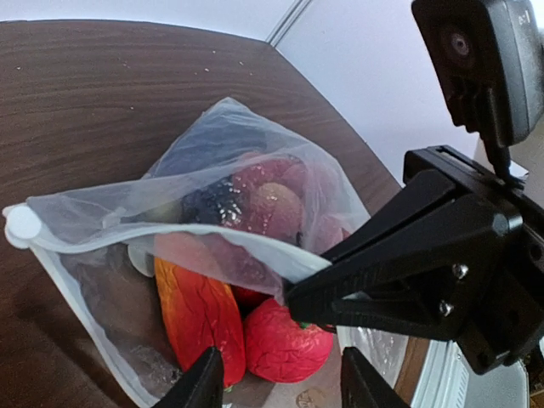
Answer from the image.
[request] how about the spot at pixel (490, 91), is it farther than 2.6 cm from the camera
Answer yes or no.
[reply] yes
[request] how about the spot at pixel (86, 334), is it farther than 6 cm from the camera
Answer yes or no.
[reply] yes
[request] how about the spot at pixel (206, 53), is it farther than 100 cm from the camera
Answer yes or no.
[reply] no
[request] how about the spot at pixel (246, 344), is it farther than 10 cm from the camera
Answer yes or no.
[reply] yes
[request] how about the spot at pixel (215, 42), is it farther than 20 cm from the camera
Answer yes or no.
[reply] yes
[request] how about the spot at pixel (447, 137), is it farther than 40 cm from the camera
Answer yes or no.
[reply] yes
